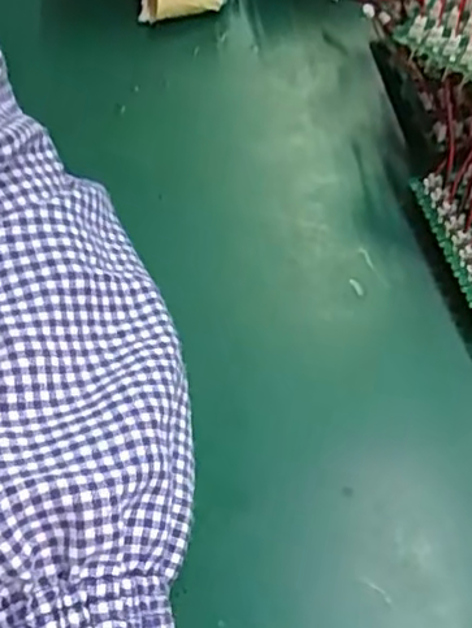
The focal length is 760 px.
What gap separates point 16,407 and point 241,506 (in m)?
0.10

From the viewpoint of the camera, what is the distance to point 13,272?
0.843 feet

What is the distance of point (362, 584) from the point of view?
0.910 feet

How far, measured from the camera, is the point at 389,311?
1.087 ft

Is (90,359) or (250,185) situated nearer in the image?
(90,359)

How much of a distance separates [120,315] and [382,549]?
13.2cm

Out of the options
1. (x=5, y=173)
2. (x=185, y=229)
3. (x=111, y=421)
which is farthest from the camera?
(x=185, y=229)

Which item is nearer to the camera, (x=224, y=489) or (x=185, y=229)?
(x=224, y=489)

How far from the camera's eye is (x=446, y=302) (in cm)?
32.9

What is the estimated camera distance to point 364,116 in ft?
1.24

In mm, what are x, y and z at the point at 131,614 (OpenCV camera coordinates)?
(-32, 92, 224)

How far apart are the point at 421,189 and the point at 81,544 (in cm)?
21.4

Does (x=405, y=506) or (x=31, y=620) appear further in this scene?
(x=405, y=506)

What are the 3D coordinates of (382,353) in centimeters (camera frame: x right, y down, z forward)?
(6.1, 1.7, 32.3)

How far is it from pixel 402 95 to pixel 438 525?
0.676ft

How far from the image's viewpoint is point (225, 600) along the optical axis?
0.27m

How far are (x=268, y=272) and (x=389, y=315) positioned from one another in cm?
5.5

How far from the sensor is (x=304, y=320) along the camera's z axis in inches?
12.97

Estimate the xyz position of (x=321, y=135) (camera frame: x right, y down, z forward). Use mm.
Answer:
(40, -83, 373)

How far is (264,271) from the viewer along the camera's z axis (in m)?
0.34

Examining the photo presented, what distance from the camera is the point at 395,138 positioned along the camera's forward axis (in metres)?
0.38

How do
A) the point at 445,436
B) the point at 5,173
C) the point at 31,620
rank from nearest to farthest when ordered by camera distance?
the point at 31,620 → the point at 5,173 → the point at 445,436

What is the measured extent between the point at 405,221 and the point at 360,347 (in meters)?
0.06
